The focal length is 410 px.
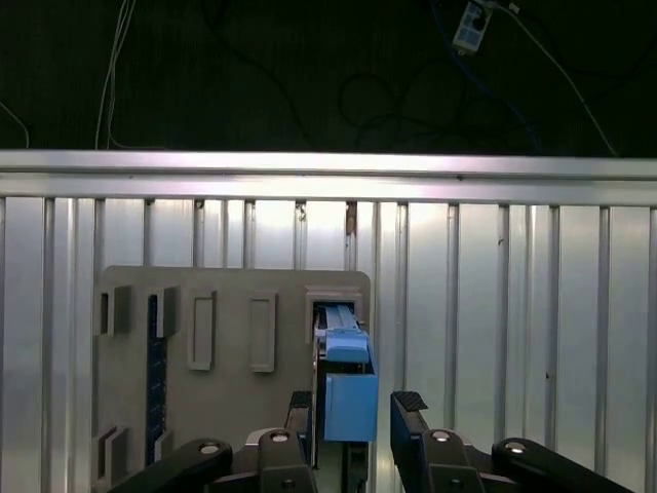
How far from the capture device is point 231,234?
0.320 m

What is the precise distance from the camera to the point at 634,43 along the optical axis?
114.8 cm

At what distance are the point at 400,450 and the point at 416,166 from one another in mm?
232

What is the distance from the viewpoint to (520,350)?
1.049 feet

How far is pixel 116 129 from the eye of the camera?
3.839ft

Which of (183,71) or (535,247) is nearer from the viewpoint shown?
(535,247)

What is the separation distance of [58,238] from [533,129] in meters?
1.207

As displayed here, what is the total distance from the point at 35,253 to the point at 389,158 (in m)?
0.290

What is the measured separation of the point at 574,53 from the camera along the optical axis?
115.2 cm

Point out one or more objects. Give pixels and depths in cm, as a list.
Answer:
- disk [348, 383]: 16.0 cm
- grey stand [237, 298]: 31.0 cm
- worktop [493, 267]: 32.0 cm

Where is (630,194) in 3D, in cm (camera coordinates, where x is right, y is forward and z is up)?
(24.0, 31.7, 4.6)

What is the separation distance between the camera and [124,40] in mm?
1173

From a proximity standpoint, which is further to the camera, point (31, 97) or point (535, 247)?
point (31, 97)

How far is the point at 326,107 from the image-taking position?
1.161 meters

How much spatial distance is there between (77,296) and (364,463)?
0.268 metres

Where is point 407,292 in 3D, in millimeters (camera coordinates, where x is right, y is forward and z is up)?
(63, 321, -31)

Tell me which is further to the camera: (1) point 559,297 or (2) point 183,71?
(2) point 183,71

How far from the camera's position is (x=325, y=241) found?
321 millimetres
